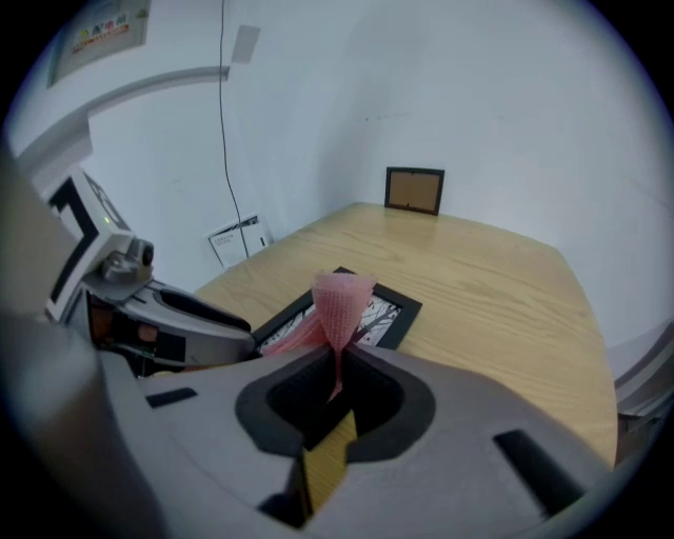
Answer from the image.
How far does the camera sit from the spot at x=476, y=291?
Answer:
approximately 0.158 m
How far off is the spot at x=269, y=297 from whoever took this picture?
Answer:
approximately 0.199 m
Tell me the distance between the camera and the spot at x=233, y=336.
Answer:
approximately 0.099 m
